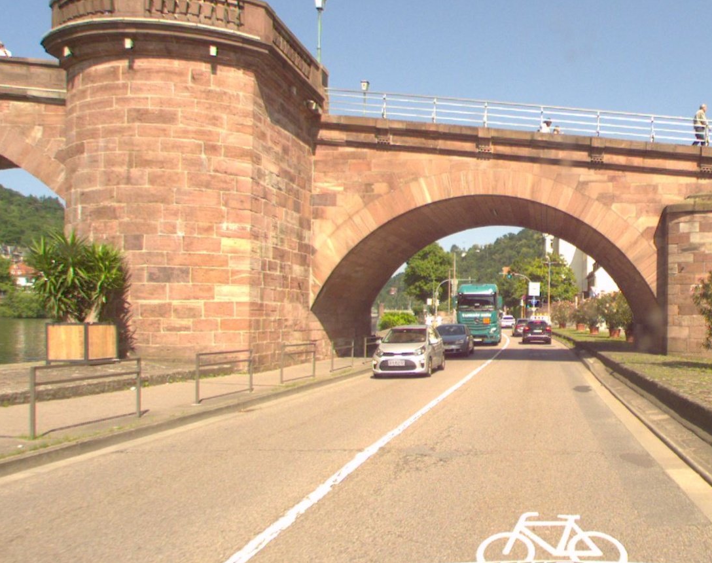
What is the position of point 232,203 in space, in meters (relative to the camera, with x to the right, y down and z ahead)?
(-2.97, -1.97, 18.19)

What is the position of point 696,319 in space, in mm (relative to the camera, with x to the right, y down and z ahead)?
(10297, 1092, 17471)

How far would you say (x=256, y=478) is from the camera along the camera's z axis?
6.67 metres

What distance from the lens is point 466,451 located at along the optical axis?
7.37 metres

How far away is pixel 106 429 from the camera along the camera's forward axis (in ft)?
31.3

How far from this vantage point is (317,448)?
8.03m

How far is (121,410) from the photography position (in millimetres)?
11495

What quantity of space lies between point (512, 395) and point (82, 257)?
413 inches

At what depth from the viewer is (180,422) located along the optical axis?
426 inches

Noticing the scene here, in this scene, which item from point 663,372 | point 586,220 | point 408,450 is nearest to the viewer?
point 408,450

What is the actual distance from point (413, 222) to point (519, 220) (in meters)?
4.80

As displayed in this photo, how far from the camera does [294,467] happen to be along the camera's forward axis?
715 centimetres

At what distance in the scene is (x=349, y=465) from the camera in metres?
6.89

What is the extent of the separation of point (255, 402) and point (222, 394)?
0.88 metres

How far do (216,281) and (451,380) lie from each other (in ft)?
21.1

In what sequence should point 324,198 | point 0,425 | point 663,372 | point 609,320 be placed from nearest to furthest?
point 0,425, point 663,372, point 324,198, point 609,320

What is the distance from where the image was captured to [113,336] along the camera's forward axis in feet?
56.6

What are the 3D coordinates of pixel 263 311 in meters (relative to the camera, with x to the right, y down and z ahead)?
(-2.36, 0.87, 19.05)

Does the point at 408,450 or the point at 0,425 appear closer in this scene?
the point at 408,450

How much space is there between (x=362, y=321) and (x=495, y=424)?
18.9 m

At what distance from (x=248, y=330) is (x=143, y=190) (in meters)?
4.25

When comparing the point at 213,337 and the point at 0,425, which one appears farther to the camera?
the point at 213,337

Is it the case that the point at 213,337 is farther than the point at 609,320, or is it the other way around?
the point at 609,320
